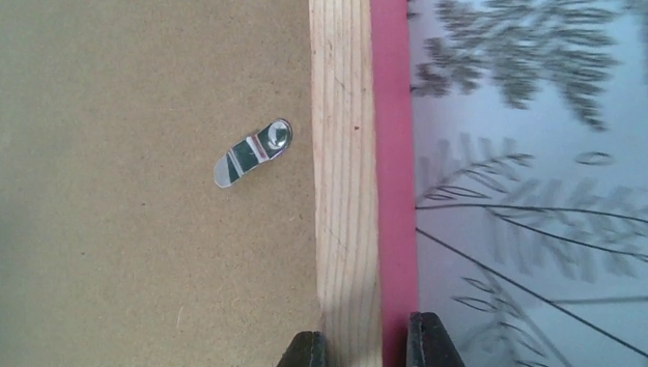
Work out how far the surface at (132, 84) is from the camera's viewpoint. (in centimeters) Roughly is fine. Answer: ~14 centimeters
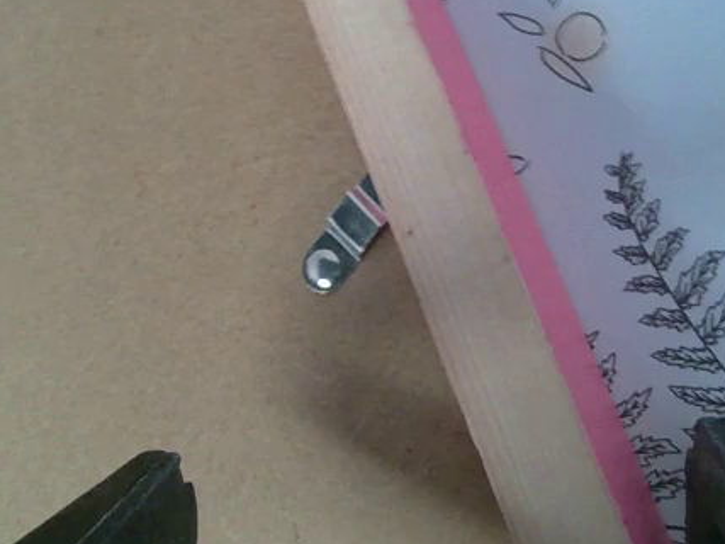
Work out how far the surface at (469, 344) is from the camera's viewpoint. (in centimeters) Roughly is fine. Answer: ~9 centimeters
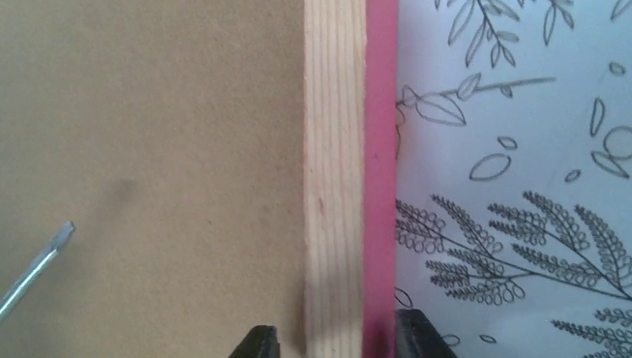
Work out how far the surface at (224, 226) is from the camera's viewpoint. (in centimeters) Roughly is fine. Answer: ~11 centimeters
